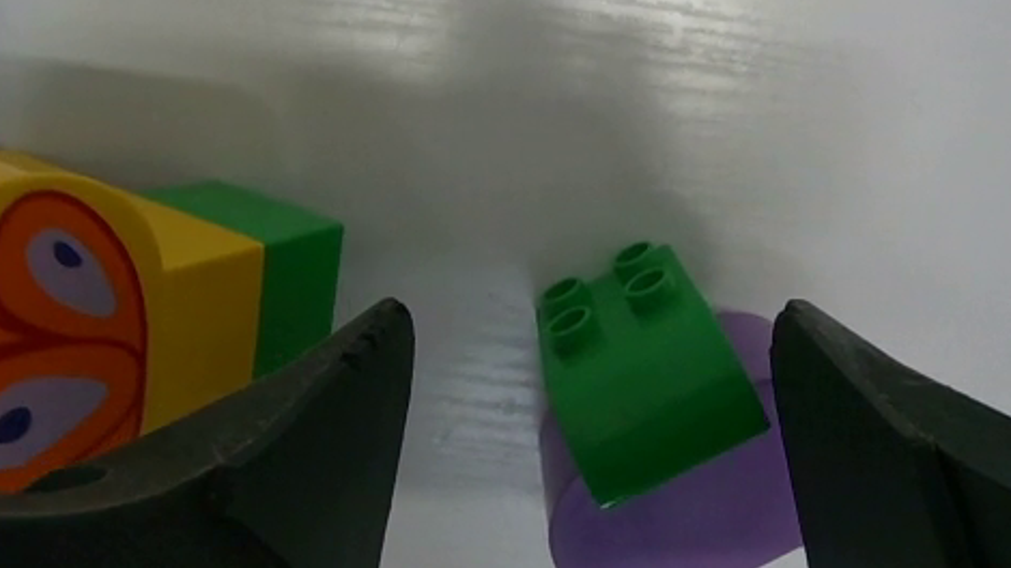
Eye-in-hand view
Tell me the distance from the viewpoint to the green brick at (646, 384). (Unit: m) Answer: From the lens, the green brick at (646, 384) is about 0.142 meters away.
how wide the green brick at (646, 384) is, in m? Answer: In reality, the green brick at (646, 384) is 0.032 meters wide.
